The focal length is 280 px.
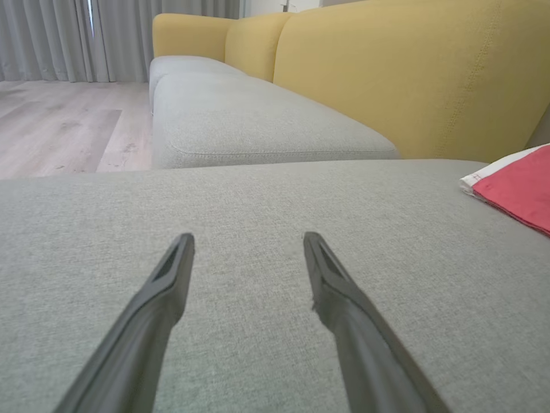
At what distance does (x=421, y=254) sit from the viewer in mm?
224

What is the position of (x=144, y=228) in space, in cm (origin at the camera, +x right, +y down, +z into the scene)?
(-10.1, 1.7, 20.8)

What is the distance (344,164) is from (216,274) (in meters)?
0.29

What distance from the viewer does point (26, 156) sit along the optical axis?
115.3 centimetres

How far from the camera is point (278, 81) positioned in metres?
1.47

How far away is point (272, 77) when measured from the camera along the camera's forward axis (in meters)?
1.54

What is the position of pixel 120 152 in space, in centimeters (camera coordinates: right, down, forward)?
(-75.3, -26.3, 130.2)

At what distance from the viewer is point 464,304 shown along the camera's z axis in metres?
0.19

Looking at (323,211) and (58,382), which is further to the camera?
(323,211)

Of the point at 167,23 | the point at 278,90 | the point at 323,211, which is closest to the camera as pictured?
the point at 323,211

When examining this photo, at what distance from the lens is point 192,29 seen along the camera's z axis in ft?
7.63

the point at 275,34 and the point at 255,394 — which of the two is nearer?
the point at 255,394

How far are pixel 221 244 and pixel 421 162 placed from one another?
1.355ft

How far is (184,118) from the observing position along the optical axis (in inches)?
24.69

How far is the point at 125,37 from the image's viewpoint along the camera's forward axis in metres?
2.88

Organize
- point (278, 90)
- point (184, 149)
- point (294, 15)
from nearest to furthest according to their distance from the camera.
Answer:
1. point (184, 149)
2. point (278, 90)
3. point (294, 15)

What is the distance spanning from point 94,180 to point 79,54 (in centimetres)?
350.0

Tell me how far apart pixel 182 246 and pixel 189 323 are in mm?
72

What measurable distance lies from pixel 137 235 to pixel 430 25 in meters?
0.79

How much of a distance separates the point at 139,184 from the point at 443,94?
66.4 cm

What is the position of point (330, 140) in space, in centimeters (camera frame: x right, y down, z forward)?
(11.8, -14.1, 61.8)

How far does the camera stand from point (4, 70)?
101.55 inches

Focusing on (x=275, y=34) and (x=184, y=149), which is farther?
(x=275, y=34)
